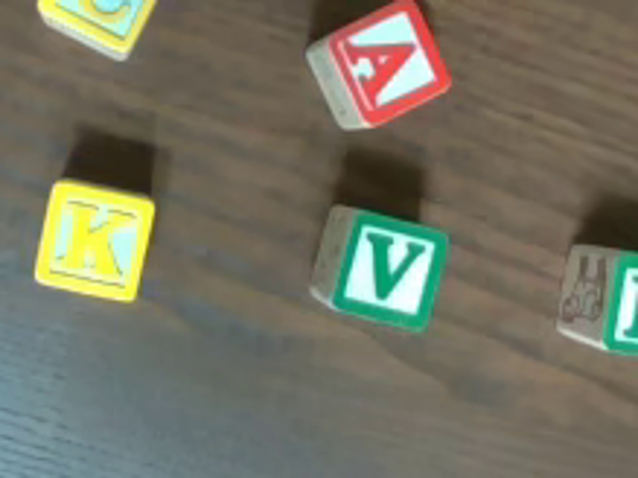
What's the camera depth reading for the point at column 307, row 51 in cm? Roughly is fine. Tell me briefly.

Looks like 30 cm.

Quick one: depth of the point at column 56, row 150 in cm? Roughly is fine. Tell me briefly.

Looks like 29 cm.

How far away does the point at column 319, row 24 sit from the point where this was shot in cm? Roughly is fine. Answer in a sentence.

That's 31 cm.

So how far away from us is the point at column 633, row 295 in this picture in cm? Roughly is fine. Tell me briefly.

Approximately 30 cm.

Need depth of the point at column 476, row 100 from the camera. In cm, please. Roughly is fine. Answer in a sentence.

It's 32 cm away.

